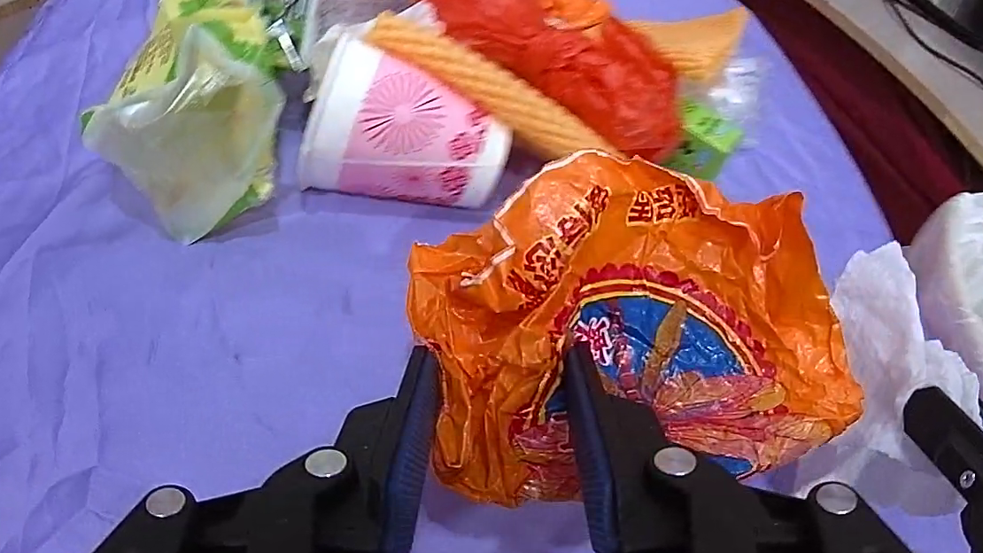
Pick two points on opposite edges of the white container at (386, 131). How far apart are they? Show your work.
Physical span ≈ 8.5 cm
Opposite edges: (314, 107), (504, 164)
Span in pixels = √((504 - 314)² + (164 - 107)²) = 198 px
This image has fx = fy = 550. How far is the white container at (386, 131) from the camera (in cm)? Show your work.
Distance from the camera = focal length × physical span / span in pixels = 550 × 8.5 / 198 = 23.6 cm
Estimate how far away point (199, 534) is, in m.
0.062
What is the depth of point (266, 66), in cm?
19.6
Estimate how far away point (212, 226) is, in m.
0.217
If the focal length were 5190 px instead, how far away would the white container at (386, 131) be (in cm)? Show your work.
Distance from the camera = focal length × physical span / span in pixels = 5190 × 8.5 / 198 = 222.8 cm
